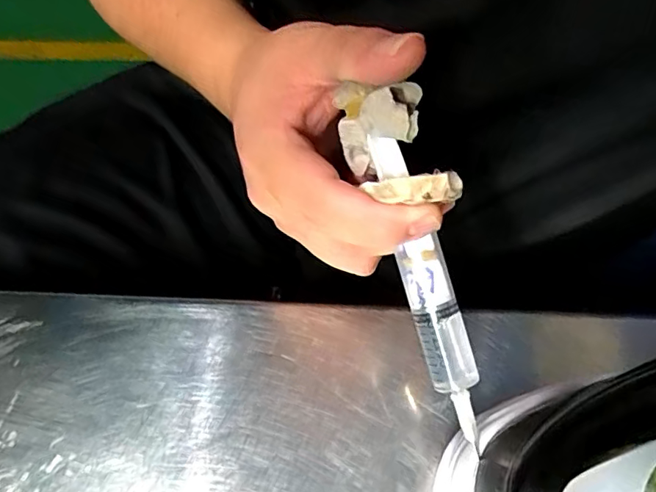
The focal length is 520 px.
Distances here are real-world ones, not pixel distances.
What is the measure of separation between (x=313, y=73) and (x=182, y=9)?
0.122m

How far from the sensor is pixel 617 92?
0.238 m

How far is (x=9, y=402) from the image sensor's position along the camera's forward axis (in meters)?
0.234

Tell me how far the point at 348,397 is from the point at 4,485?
0.488 ft

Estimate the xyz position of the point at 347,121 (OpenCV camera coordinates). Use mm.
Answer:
(7, -45, 187)

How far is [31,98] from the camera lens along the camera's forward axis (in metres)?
1.308

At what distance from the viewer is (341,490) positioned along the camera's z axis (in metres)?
0.223

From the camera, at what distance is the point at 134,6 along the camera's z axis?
298 mm

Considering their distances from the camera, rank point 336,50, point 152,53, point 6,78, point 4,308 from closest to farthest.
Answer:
point 336,50 → point 4,308 → point 152,53 → point 6,78

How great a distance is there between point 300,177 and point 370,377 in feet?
0.362

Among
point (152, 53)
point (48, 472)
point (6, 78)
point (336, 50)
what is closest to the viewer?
point (336, 50)

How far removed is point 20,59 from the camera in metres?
1.225

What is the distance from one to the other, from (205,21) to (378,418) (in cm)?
21.2

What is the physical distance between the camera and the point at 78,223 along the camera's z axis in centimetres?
33.0

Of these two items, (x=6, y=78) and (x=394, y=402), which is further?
(x=6, y=78)

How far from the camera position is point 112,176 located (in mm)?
346

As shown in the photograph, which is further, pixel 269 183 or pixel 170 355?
pixel 170 355

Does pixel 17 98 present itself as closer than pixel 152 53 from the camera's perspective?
No

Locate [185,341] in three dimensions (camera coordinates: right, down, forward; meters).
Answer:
(-0.068, 0.046, 0.251)

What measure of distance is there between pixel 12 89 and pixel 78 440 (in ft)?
4.308

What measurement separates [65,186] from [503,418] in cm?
28.4

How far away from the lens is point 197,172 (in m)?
0.376

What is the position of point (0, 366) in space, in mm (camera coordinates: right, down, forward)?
(-150, 55, 241)
